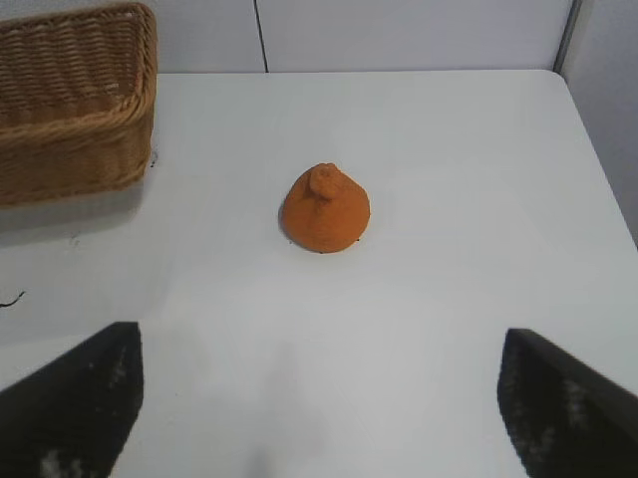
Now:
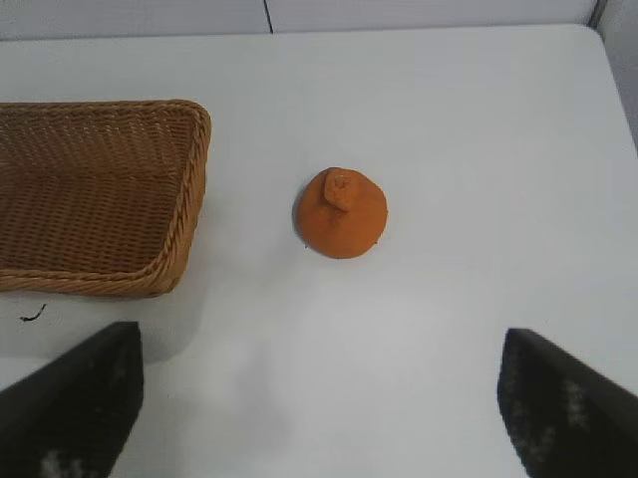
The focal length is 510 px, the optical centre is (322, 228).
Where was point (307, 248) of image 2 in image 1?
[291, 244]
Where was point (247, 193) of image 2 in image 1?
[235, 197]
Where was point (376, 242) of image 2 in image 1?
[358, 239]
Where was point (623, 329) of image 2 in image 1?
[604, 315]
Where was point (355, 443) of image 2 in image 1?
[334, 420]
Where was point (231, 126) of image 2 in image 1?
[224, 144]
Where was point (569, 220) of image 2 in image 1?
[545, 222]
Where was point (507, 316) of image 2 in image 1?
[489, 303]
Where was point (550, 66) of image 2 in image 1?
[521, 101]
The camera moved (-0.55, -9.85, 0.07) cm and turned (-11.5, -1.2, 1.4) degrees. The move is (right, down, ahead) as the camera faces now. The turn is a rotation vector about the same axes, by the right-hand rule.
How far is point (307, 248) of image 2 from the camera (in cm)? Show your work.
Match in image 1: (291, 244)
Lens distortion: small
With the camera's turn undone = (291, 244) rotated by (11.5, 1.2, -1.4) degrees = (301, 141)
Shift in y = 141 - 248 = -107 px
Pixels from centre = 141 - 228 = -87 px
Depth = (focal length * move down - pixels from centre * move ahead) / shift = (510 * (-9.85) - (-87) * 0.07) / (-107) = (-5023.5 - (-6.09)) / (-107) = -5017.41 / (-107) = 46.9 cm
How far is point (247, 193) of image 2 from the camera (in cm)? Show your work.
Match in image 1: (235, 197)
Lens distortion: small
With the camera's turn undone = (235, 197) rotated by (11.5, 1.2, -1.4) degrees = (241, 94)
Shift in y = 94 - 193 = -99 px
Pixels from centre = 94 - 228 = -134 px
Depth = (focal length * move down - pixels from centre * move ahead) / shift = (510 * (-9.85) - (-134) * 0.07) / (-99) = (-5023.5 - (-9.38)) / (-99) = -5014.12 / (-99) = 50.6 cm
